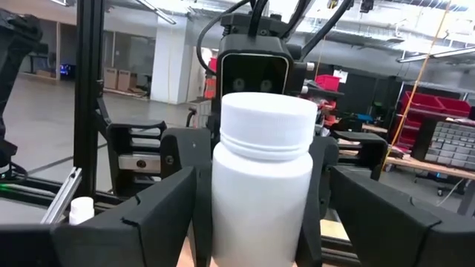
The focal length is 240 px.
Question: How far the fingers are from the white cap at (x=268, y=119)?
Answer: 4.0 cm

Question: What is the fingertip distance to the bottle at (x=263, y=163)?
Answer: 2.9 cm

